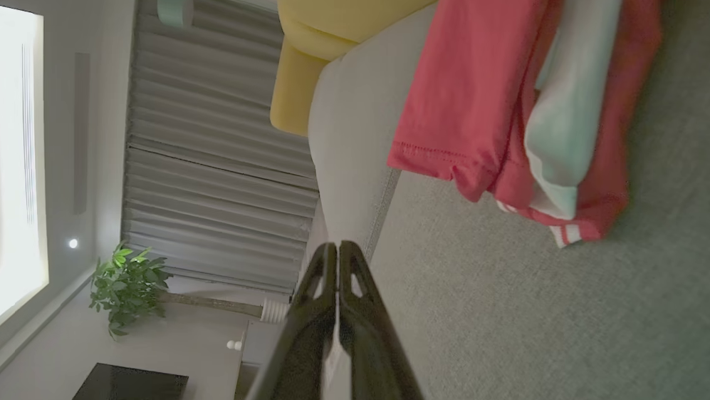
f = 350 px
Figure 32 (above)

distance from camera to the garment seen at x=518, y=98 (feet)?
Approximately 0.5 feet
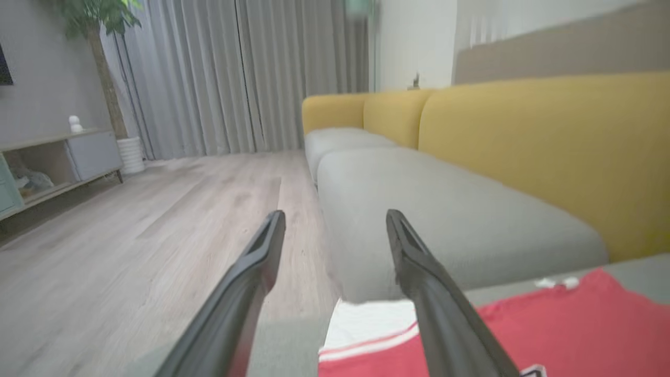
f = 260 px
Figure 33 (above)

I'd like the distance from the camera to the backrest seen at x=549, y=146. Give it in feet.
Approximately 2.3 feet
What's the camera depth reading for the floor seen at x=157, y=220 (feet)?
Approximately 4.9 feet
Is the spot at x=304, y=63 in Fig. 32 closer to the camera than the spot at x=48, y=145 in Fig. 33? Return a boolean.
False
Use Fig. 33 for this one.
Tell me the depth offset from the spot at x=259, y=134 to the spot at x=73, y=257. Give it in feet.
Approximately -7.2 feet
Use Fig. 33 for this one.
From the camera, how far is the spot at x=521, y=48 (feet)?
Approximately 3.6 feet
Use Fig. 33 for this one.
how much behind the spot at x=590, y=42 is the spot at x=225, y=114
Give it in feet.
Approximately 7.8 feet
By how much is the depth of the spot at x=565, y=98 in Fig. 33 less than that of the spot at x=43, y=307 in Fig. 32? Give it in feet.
7.1 feet
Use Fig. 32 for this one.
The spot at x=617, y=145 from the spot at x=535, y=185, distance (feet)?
Approximately 0.1 feet
